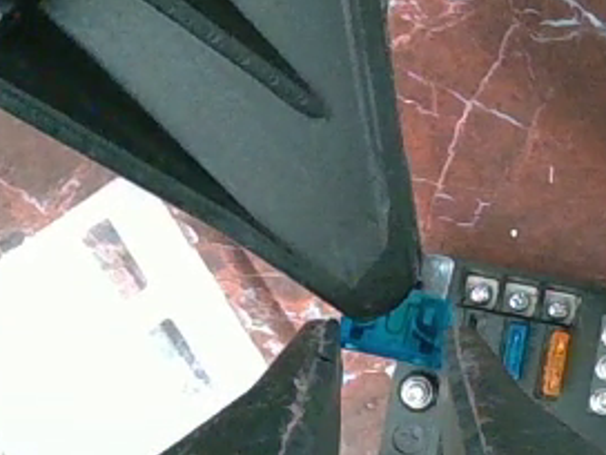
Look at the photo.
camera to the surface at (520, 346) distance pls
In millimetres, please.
approx. 254 millimetres
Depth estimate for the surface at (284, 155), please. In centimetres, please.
approx. 13.3 centimetres
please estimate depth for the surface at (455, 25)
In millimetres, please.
approx. 298 millimetres
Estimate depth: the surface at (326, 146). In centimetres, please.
approx. 13.2 centimetres
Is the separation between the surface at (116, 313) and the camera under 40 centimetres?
yes
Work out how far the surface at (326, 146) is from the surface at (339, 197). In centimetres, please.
approx. 0.8 centimetres
